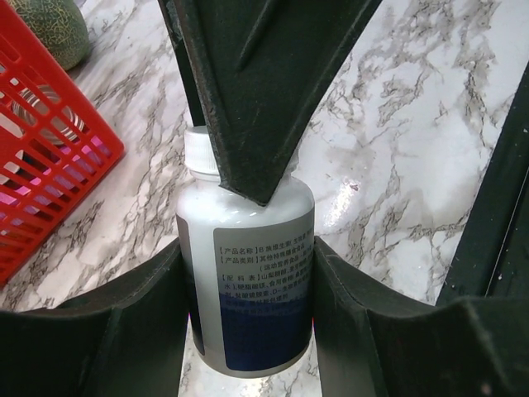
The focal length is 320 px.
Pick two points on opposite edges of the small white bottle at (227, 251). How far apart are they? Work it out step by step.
True size ≈ 4.5 cm
Edges: (182, 251), (311, 253)
Apparent size = sqrt((311 - 182)^2 + (253 - 251)^2) = 129 px
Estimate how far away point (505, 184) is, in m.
0.312
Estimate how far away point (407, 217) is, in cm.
31.5
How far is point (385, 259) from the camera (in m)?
0.304
